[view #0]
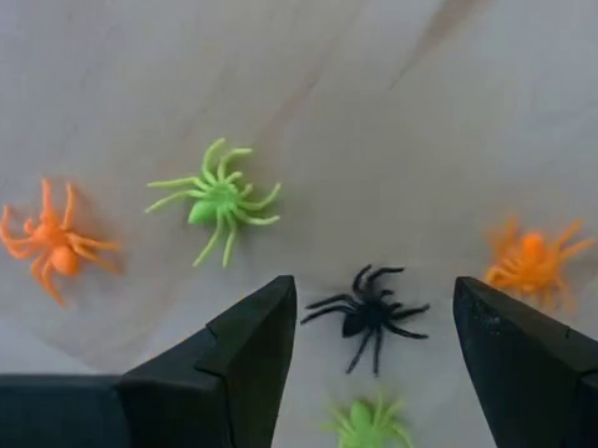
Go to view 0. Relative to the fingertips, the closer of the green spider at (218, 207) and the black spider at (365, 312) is the black spider.
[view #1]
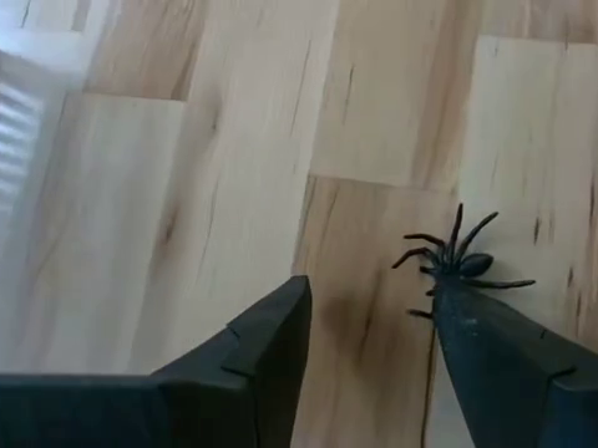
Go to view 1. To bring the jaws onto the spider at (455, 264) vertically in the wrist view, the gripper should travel 0.016 m up.
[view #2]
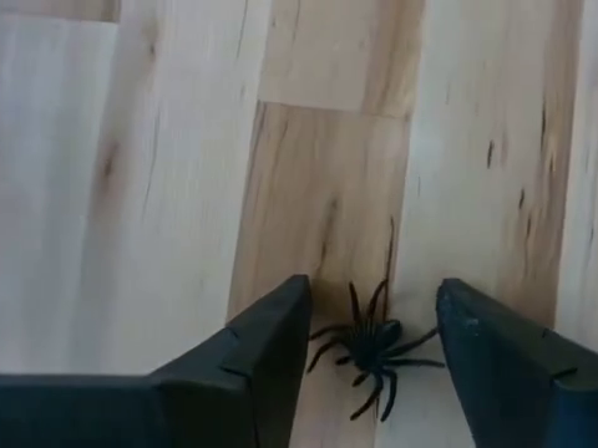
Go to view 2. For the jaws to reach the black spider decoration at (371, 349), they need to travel 0.003 m left, 0.002 m down and 0.020 m back.
